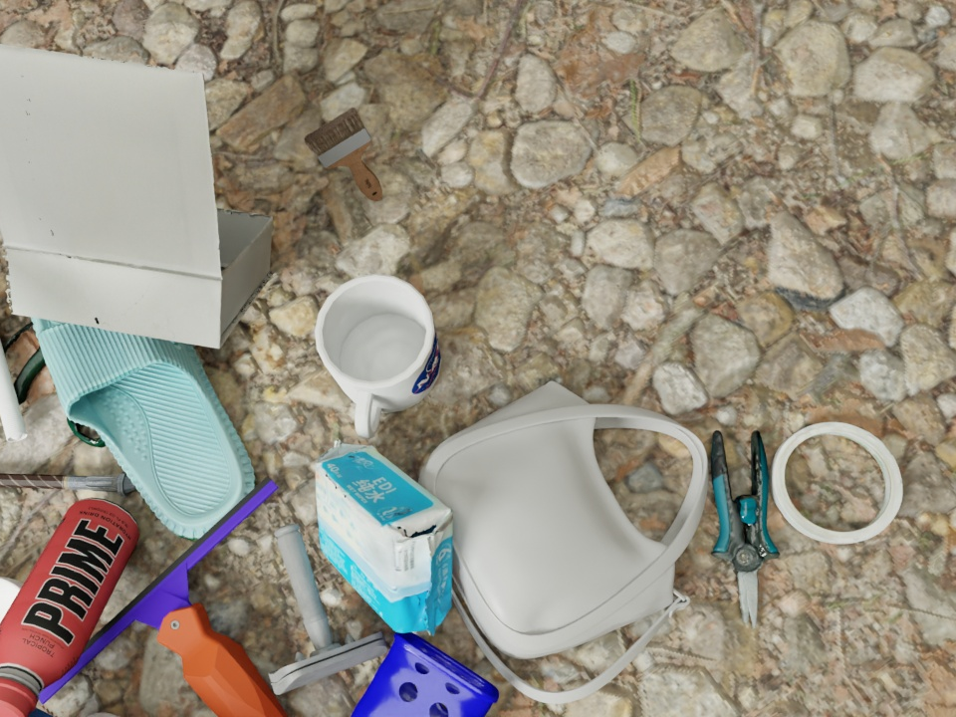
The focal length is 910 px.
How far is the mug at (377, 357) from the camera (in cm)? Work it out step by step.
Edge pixels: (350, 280), (411, 406)
True size ≈ 11.3 cm
Size in pixels = sqrt((411 - 350)^2 + (406 - 280)^2) = 140 px
Depth = focal length * true size / size in pixels = 910 * 11.3 / 140 = 73.5 cm
